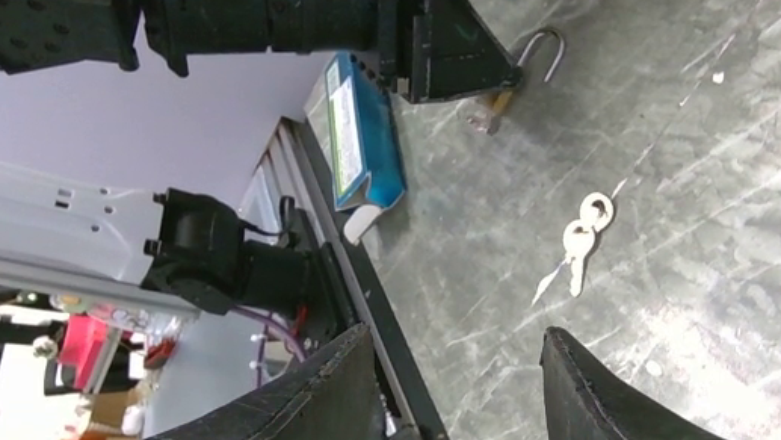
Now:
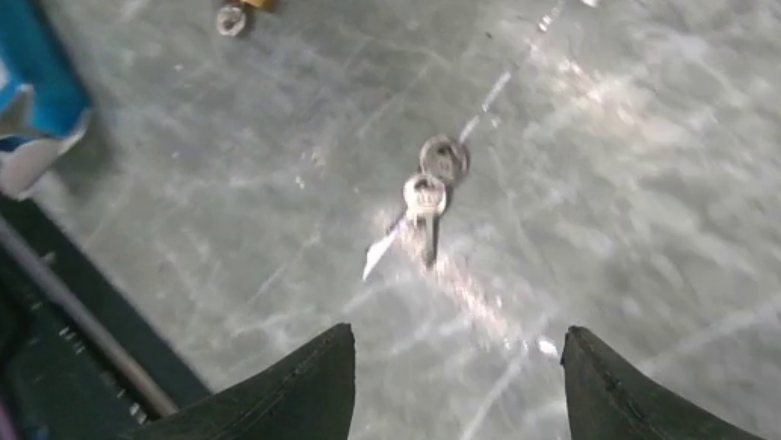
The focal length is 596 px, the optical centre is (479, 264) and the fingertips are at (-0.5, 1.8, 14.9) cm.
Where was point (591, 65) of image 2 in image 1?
[714, 129]
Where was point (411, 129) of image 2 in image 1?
[580, 190]
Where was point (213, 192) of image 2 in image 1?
[455, 243]
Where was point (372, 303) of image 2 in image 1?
[534, 324]
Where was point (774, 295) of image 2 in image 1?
out of view
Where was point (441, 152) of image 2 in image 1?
[595, 205]
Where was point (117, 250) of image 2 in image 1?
[397, 284]
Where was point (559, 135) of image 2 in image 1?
[684, 187]
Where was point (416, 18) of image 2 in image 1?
[595, 111]
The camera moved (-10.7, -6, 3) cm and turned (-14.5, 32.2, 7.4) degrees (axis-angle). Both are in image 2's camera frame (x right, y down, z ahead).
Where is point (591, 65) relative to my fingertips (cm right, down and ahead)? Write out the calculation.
Same point in image 1: (714, 129)
Lens distortion: small
Without the rotation = (714, 129) rotated by (14.5, -32.2, -7.4) degrees = (340, -44)
Parallax in x = 340 - 591 = -251 px
Pixels from centre = 340 - 479 = -139 px
Depth = (focal length * move right - pixels from centre * move ahead) / parallax = (596 * (-10.7) - (-139) * 3) / (-251) = (-6377.2 - (-417)) / (-251) = -5960.2 / (-251) = 23.7 cm
Right of the camera = (x - centre x) * depth / focal length = (591 - 479) * 23.7 / 596 = 4.5 cm
Down from the camera = (y - centre y) * depth / focal length = (65 - 264) * 23.7 / 596 = -7.9 cm
Offset = (right, down, depth) - fingertips = (4.5, -7.9, 23.7) - (-0.5, 1.8, 14.9) = (5.0, -9.7, 8.8) cm
Between the fingers? no
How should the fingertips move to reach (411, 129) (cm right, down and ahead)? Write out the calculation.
Same point in image 1: (580, 190)
Lens distortion: small
Without the rotation = (580, 190) rotated by (14.5, -32.2, -7.4) degrees = (201, 22)
Parallax in x = 201 - 411 = -210 px
Pixels from centre = 201 - 479 = -278 px
Depth = (focal length * move right - pixels from centre * move ahead) / parallax = (596 * (-10.7) - (-278) * 3) / (-210) = (-6377.2 - (-834)) / (-210) = -5543.2 / (-210) = 26.4 cm
Right of the camera = (x - centre x) * depth / focal length = (411 - 479) * 26.4 / 596 = -3.0 cm
Down from the camera = (y - centre y) * depth / focal length = (129 - 264) * 26.4 / 596 = -6.0 cm
Offset = (right, down, depth) - fingertips = (-3.0, -6.0, 26.4) - (-0.5, 1.8, 14.9) = (-2.5, -7.8, 11.5) cm
Between the fingers? no
